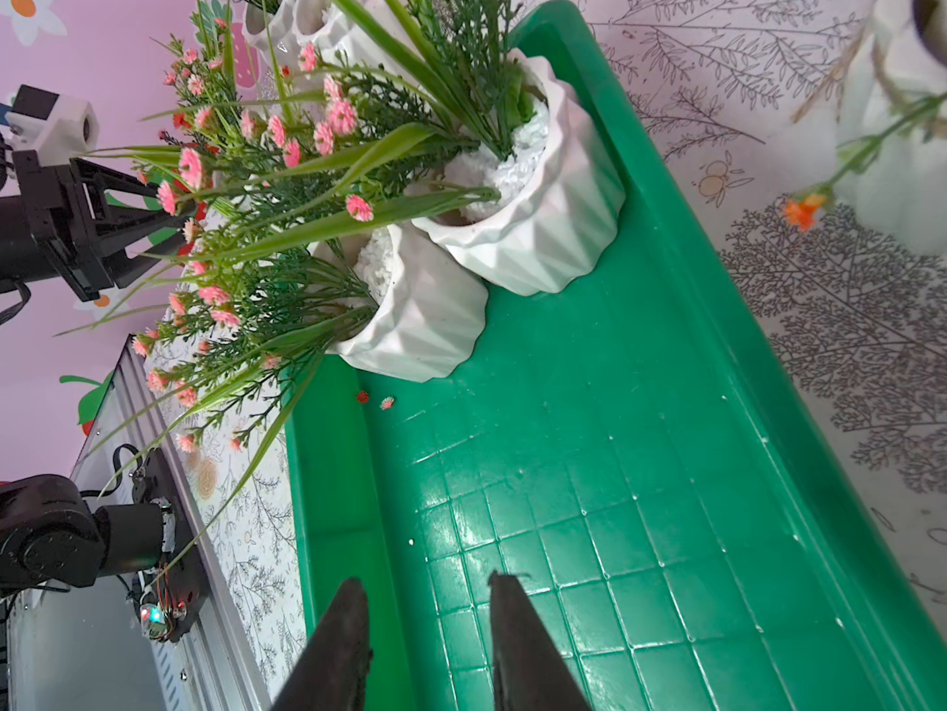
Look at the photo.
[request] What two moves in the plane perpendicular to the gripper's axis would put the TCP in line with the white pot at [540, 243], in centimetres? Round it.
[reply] right: 5, up: 4
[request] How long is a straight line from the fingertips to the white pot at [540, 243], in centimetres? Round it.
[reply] 15
